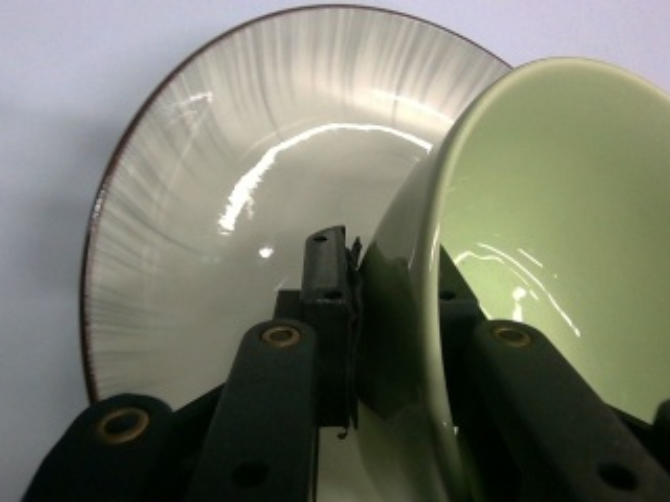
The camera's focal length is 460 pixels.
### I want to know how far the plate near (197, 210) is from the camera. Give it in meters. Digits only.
0.117

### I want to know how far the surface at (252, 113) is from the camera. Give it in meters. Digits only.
0.129

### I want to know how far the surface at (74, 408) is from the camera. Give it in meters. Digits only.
0.103

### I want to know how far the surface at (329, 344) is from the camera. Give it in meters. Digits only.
0.082

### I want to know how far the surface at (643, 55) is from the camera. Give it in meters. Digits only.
0.283

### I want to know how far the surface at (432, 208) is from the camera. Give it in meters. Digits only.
0.082

